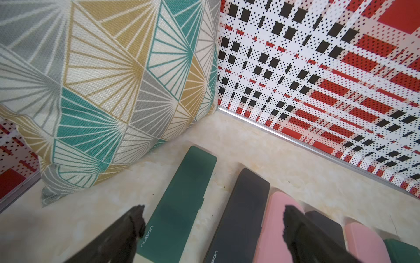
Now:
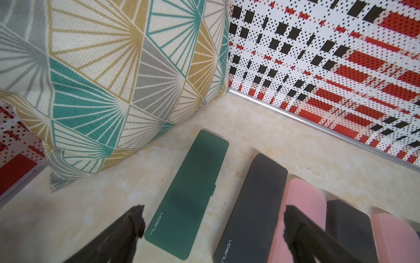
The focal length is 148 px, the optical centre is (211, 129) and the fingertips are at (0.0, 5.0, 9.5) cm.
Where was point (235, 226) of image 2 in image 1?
[222, 237]
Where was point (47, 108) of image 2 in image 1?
[52, 128]
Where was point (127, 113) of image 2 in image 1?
[124, 132]
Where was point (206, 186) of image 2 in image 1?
[195, 199]
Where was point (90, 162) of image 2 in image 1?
[84, 177]
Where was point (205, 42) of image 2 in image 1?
[196, 71]
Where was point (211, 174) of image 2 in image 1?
[200, 187]
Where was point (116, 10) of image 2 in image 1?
[122, 51]
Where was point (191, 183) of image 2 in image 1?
[181, 197]
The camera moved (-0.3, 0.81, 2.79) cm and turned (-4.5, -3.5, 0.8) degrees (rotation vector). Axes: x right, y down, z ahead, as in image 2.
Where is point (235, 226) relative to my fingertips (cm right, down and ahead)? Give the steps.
Match in image 1: (222, 237)
Lens distortion: small
Corrected for the turn = (222, 237) rotated by (4.5, 3.5, -0.8) degrees = (232, 221)
Parallax in y = 221 - 226 = -5 px, too small to triangulate
Depth ≈ 22.8 cm
Right of the camera ≈ 3.7 cm
Down from the camera ≈ 13.9 cm
From the fingertips = (right, down, depth) - fingertips = (3.7, 13.9, 22.8) - (0.0, 5.0, 9.5) = (3.7, 8.9, 13.3) cm
Would the fingertips close on that exact spot? no
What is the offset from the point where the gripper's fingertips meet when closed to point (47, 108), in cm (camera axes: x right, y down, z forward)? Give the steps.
Match in image 1: (52, 128)
Lens distortion: small
Corrected for the turn = (52, 128) rotated by (4.5, 3.5, -0.8) degrees = (70, 119)
Parallax in x = 70 - 47 = 23 px
Pixels from centre = 70 - 211 = -141 px
Depth = (focal length · move right - pixels from centre · move ahead) / parallax = (148 · (-0.3) - (-141) · 2.79) / 23 = (-44.4 - (-393.39)) / 23 = 348.99 / 23 = 15.2 cm
Right of the camera ≈ -17.0 cm
Down from the camera ≈ -2.1 cm
From the fingertips = (right, down, depth) - fingertips = (-17.0, -2.1, 15.2) - (0.0, 5.0, 9.5) = (-17.0, -7.1, 5.7) cm
Would the fingertips close on that exact spot? no
